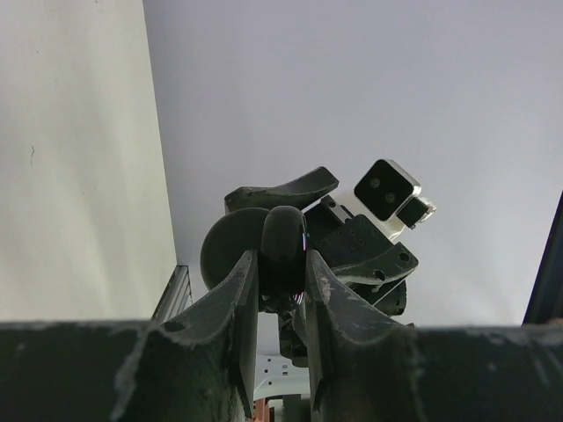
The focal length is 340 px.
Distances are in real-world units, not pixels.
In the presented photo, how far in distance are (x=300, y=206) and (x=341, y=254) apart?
0.05m

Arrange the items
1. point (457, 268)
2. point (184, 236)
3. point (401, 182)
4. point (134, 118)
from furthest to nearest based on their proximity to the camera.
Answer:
point (457, 268) > point (184, 236) > point (134, 118) > point (401, 182)

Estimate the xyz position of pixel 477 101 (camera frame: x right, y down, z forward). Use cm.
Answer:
(38.4, -21.9, 68.6)

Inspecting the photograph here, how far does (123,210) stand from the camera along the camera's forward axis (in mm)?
462

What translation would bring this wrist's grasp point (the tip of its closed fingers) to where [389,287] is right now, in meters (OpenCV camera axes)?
(0.075, 0.036, 0.096)

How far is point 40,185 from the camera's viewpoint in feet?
0.96

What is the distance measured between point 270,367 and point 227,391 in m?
0.51

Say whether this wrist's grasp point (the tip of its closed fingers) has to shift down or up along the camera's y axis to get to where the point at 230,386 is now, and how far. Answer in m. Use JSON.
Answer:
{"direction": "down", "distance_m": 0.017}

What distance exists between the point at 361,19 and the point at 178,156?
441 mm

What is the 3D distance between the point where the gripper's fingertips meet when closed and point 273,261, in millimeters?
8

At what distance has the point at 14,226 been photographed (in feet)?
0.85

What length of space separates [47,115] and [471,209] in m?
0.78

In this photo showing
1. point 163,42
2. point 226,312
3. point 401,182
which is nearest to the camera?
point 226,312

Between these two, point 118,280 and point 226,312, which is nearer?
point 226,312

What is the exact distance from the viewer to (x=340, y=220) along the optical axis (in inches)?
11.05

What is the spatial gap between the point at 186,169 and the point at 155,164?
0.366ft

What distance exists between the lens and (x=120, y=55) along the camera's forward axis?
463 millimetres

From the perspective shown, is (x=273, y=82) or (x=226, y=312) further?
(x=273, y=82)

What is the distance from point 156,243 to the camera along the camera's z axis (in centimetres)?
59.5

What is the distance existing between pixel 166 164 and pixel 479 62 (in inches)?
25.77

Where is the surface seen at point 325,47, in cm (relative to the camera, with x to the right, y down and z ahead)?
(7.2, -30.8, 64.8)

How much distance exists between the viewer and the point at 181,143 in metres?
0.69

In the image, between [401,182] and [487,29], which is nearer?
[401,182]

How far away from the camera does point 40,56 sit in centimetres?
29.6

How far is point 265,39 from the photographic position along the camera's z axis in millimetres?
640

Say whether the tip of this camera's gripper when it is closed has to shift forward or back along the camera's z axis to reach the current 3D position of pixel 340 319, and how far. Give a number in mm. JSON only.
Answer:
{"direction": "back", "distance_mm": 71}

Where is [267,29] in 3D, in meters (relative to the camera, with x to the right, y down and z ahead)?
(-0.036, -0.337, 0.636)
